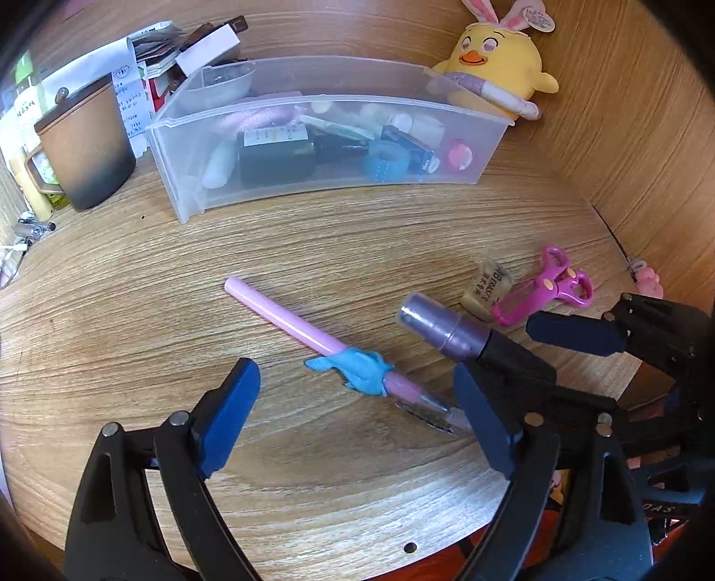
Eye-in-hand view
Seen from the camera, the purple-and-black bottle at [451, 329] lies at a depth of twelve centimetres.
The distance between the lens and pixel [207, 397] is eight centimetres.
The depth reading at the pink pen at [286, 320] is thirteen centimetres.
